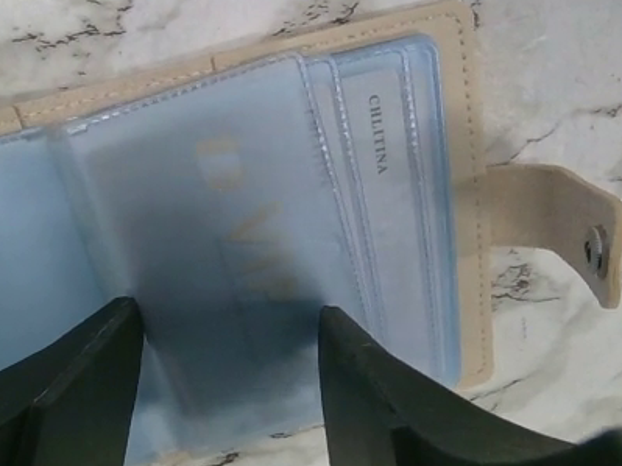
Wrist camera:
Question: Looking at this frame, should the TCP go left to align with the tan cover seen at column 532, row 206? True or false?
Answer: False.

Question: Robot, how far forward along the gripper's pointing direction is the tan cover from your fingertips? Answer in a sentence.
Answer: The along-axis distance from the fingertips to the tan cover works out to 22 millimeters.

